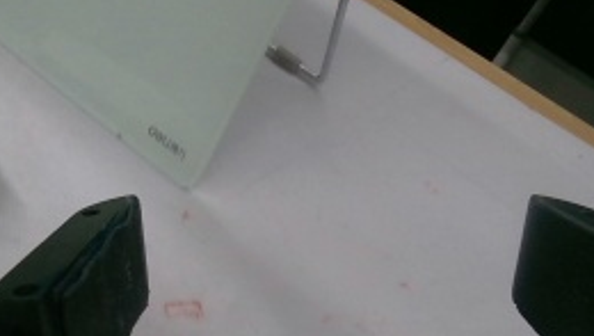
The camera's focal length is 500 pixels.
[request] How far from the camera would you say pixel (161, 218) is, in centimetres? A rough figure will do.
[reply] 21 centimetres
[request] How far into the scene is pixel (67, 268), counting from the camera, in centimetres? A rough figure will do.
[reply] 7 centimetres
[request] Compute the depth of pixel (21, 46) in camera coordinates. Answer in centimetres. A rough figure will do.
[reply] 25 centimetres
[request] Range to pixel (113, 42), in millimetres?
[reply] 226 millimetres
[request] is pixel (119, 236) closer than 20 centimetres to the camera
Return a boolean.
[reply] true
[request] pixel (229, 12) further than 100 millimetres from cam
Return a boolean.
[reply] true
